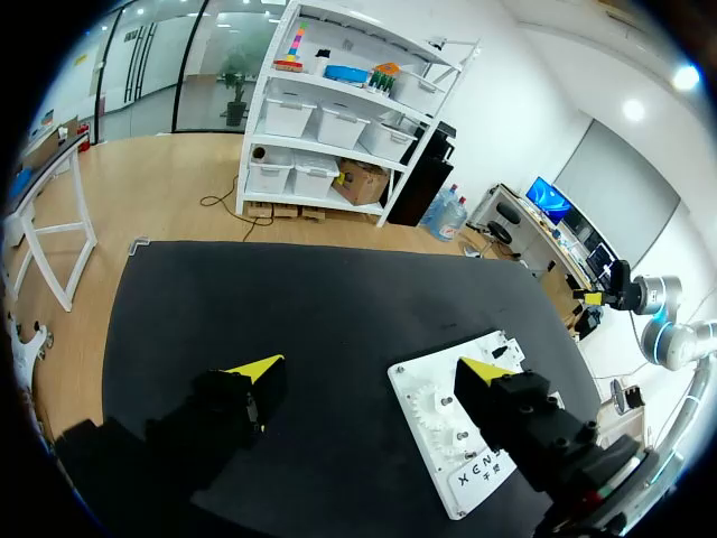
I'd like the distance from the camera to the surface at [390, 173]. In feet, please. Reply in plain English.
Roughly 5.4 feet from the viewpoint.

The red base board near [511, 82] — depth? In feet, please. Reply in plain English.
I don't see the red base board anywhere in the frame.

At which pixel can you see any board, and how far away, in feet?
[448, 437], 0.7 feet

